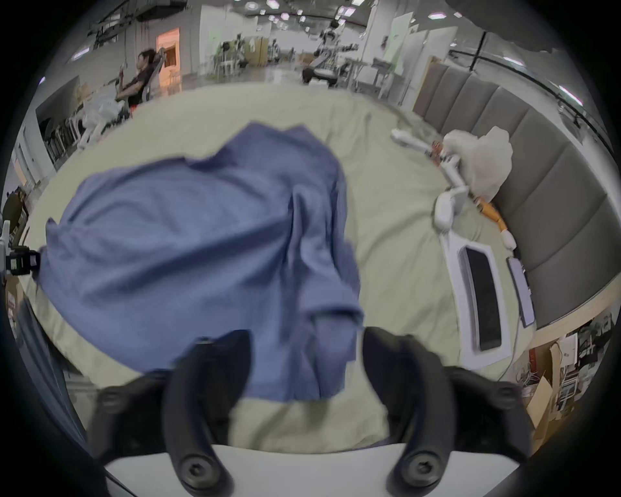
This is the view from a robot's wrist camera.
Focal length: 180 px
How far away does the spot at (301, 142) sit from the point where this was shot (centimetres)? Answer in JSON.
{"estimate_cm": 29.1}
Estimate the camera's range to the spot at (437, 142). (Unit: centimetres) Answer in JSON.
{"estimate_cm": 47.9}
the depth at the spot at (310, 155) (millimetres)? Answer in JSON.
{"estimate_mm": 283}
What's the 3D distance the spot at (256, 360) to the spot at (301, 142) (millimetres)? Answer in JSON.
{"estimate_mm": 325}
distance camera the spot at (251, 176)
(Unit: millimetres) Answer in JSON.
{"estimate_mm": 243}
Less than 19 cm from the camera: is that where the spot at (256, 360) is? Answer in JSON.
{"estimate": true}
